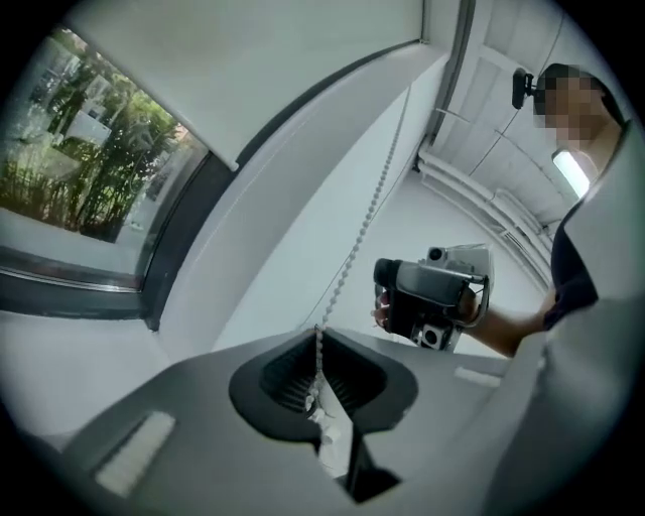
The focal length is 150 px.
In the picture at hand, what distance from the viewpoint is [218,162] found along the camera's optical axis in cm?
31.5

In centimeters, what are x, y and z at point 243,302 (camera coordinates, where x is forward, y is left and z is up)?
(27.7, 15.1, -9.4)

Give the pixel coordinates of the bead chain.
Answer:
(369, 216)

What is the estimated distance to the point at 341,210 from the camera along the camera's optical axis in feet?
1.408

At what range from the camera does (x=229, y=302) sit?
0.271 m

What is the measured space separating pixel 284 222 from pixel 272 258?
71 mm

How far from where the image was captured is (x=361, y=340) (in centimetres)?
8.1

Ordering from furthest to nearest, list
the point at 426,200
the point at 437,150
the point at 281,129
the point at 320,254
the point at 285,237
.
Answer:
1. the point at 426,200
2. the point at 437,150
3. the point at 320,254
4. the point at 281,129
5. the point at 285,237

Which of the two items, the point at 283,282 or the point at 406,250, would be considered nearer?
the point at 283,282

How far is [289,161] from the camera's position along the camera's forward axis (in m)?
0.299

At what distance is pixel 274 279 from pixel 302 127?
1.263 ft

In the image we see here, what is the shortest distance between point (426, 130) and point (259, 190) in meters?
2.163

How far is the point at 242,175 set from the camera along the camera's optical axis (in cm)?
33.0

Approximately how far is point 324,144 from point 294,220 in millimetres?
186

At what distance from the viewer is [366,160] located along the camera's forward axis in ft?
1.200

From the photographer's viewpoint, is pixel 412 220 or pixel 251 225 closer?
pixel 251 225

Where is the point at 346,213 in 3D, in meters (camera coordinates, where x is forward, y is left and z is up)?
(0.485, -0.088, 0.140)

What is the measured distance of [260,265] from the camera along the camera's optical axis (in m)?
0.268
